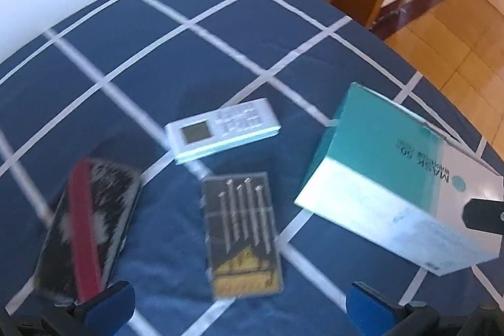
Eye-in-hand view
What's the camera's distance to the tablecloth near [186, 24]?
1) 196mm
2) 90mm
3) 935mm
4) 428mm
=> 4
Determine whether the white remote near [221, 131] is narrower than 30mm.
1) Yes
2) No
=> 2
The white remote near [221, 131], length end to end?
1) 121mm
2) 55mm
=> 1
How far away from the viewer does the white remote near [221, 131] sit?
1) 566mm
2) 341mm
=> 2
